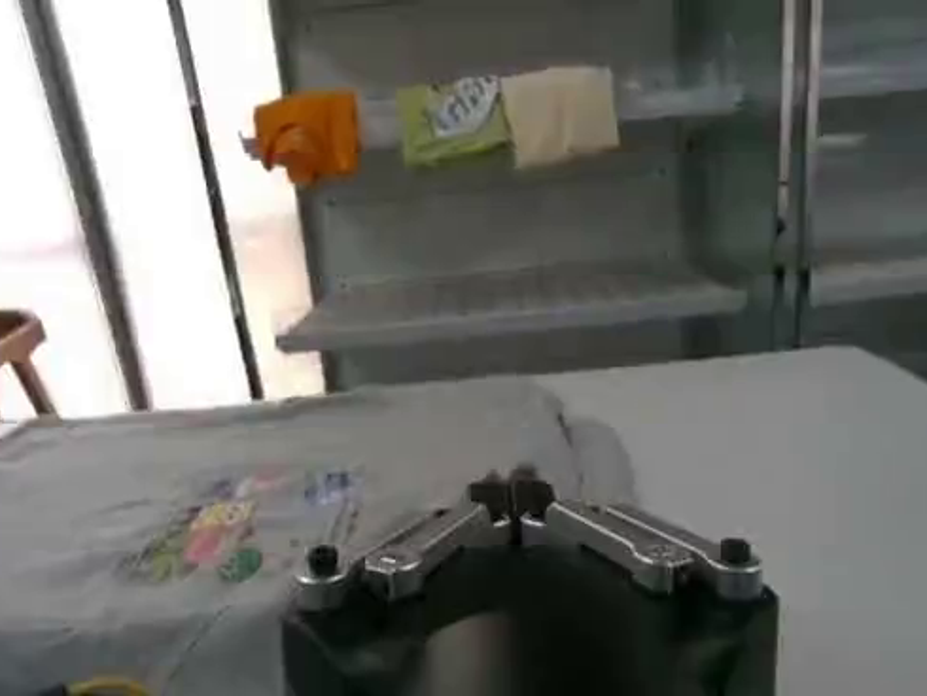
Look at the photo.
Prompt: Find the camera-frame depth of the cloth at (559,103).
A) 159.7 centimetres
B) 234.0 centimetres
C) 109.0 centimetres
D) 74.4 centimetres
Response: C)

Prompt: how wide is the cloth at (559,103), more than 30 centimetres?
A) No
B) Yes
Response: A)

